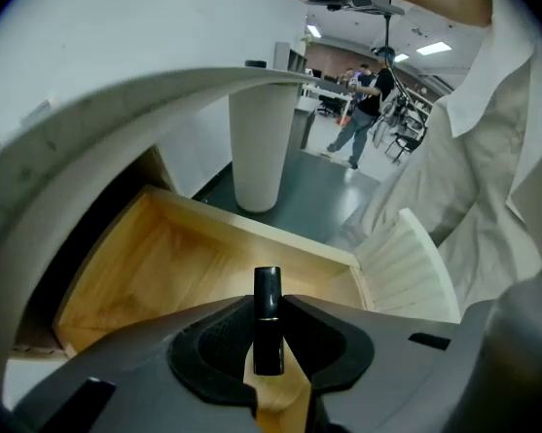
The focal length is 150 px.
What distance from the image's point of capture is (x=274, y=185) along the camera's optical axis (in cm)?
81.4

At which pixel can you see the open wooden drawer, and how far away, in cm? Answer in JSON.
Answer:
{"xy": [160, 268], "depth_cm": 19.0}

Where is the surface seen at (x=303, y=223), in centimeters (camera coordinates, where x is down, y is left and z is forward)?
(4.5, -21.6, 97.7)

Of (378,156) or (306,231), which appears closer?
(306,231)

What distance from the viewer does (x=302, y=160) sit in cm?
147.1

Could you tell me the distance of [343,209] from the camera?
44.38 inches

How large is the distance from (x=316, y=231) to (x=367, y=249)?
858mm

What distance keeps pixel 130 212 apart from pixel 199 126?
0.750m

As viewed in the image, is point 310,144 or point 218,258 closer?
point 218,258

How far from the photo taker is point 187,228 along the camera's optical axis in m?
0.195

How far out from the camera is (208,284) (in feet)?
0.636

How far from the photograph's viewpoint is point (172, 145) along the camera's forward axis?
597mm

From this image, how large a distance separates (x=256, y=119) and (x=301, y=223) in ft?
2.233

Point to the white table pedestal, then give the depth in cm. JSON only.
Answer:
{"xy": [265, 142], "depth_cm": 56.9}

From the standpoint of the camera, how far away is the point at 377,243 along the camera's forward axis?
11.6 centimetres

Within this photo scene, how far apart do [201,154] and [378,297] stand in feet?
3.157

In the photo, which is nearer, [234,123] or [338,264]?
[338,264]

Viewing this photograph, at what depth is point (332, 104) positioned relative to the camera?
3.102 metres

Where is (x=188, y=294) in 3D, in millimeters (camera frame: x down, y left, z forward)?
(113, 120, 180)

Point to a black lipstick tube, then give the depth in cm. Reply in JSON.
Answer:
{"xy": [267, 318], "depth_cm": 9.6}
